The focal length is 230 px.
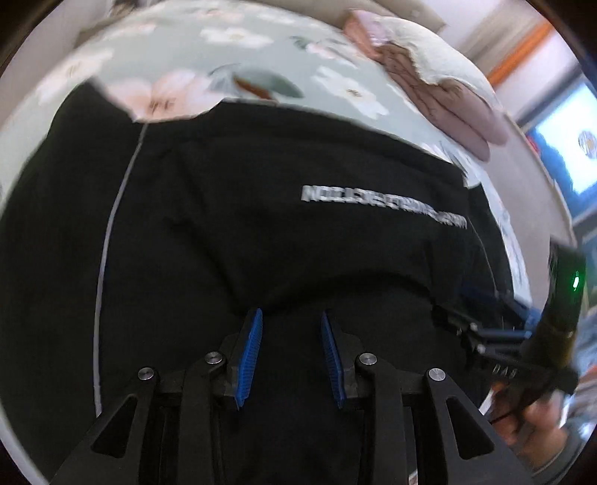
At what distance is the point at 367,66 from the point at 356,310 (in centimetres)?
97.9

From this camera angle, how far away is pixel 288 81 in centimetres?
34.1

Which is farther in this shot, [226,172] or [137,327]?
[226,172]

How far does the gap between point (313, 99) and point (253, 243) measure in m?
0.354

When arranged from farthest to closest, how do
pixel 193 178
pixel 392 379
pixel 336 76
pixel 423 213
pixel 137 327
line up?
pixel 336 76, pixel 423 213, pixel 193 178, pixel 137 327, pixel 392 379

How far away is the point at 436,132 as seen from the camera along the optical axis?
2.029 feet

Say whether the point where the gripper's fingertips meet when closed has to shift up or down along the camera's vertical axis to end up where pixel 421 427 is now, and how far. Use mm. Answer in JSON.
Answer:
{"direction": "down", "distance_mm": 21}

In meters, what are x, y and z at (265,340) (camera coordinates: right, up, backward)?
(-0.015, -0.044, -0.114)

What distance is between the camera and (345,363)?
0.074 meters

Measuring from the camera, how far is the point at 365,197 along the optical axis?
0.427 feet

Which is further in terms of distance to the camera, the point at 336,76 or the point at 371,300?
the point at 336,76

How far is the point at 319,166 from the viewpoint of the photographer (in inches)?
4.98

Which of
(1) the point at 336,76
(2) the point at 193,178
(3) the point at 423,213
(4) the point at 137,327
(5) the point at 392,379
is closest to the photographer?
(5) the point at 392,379

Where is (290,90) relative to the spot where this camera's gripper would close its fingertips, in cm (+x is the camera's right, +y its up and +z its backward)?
(-0.9, 31.9, -19.6)

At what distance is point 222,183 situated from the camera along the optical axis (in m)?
0.116

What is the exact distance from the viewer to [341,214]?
12.4cm

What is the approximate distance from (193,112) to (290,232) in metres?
0.233

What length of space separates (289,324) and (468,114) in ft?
3.297

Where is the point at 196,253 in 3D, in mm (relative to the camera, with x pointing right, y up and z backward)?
(-52, 1, -115)

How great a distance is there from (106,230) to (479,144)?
1283 mm

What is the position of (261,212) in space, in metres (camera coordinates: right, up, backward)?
(-0.018, 0.022, -0.117)

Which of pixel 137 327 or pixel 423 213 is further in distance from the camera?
pixel 423 213

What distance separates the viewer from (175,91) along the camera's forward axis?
229mm

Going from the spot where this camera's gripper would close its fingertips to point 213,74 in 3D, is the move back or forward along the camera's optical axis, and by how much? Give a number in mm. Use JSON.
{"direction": "forward", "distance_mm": 143}

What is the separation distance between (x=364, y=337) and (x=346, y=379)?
0.059 metres

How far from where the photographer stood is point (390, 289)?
13.2 cm

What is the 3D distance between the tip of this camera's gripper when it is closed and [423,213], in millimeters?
115
